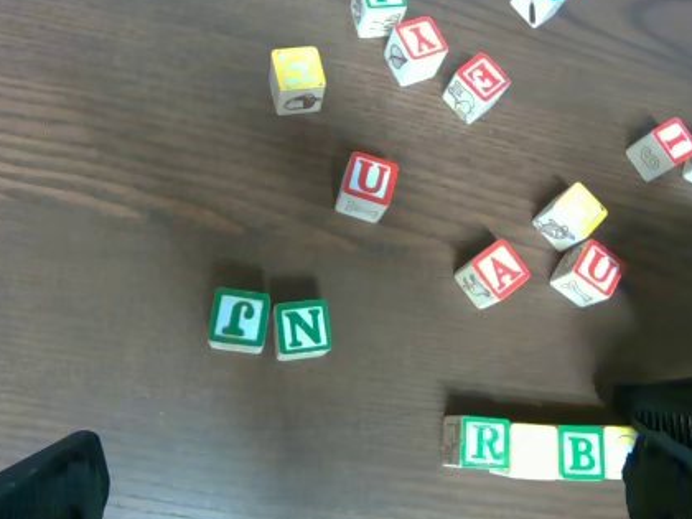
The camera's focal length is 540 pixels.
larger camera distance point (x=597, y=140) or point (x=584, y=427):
Point (x=597, y=140).
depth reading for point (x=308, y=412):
31.5 centimetres.
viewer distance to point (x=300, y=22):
39.1 centimetres.
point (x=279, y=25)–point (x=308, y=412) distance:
26.9 centimetres.
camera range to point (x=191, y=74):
36.4 centimetres.
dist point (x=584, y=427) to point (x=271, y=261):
21.4 centimetres.
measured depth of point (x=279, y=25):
38.7 centimetres.
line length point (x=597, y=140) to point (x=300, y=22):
24.1 centimetres.
